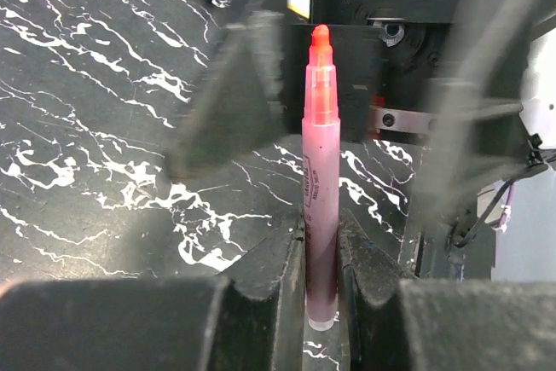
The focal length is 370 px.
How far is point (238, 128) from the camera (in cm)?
13.3
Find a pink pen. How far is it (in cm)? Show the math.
Position in the image: (321, 175)
Edges: (304, 177), (338, 177)
Span in pixels = 338 − 304 = 34 px
True span ≈ 1.0 cm
Depth = focal length × true span ÷ span in pixels = 370 × 1.0 ÷ 34 = 10.9 cm
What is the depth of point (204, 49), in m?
0.41
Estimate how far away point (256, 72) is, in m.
0.14
